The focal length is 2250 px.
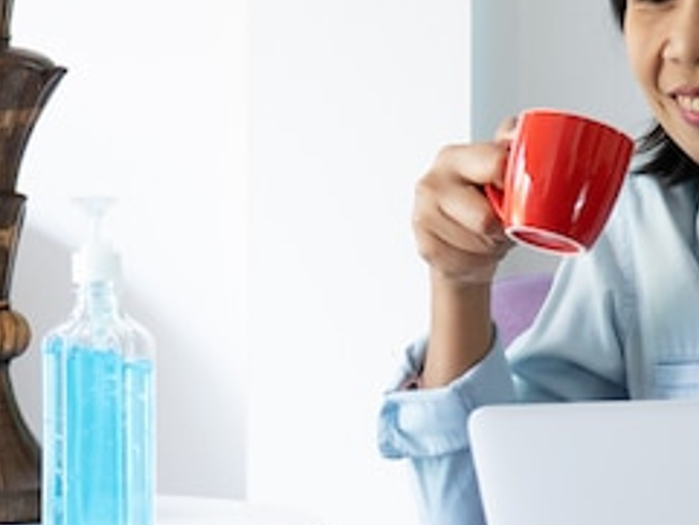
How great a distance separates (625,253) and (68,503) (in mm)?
402

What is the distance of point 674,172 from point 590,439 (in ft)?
1.86

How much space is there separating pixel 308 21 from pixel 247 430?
1.29 ft

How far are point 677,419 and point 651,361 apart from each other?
0.49 metres

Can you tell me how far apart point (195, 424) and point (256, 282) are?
0.86ft

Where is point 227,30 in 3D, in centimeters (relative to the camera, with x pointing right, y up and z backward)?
(-12, 23, -226)

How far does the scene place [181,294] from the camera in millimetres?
2275

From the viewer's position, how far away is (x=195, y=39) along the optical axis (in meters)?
2.27

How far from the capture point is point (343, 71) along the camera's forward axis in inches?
80.6

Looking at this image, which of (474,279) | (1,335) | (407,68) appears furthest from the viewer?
(407,68)

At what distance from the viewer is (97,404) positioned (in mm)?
1457

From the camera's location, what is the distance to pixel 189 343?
7.47ft

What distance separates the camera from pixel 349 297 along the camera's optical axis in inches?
81.0

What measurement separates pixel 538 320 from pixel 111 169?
0.89 metres

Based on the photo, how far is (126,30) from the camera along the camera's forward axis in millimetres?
2279

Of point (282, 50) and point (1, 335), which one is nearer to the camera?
point (1, 335)

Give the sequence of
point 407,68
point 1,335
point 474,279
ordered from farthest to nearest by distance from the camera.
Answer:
point 407,68 → point 1,335 → point 474,279

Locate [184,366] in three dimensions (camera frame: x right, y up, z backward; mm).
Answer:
(-167, -106, -2281)

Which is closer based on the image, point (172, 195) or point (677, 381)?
point (677, 381)

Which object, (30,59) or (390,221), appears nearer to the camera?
(30,59)

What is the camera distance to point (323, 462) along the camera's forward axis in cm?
206

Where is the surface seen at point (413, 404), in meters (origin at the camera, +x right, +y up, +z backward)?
(0.04, -0.09, -1.40)

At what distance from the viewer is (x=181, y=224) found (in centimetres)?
227
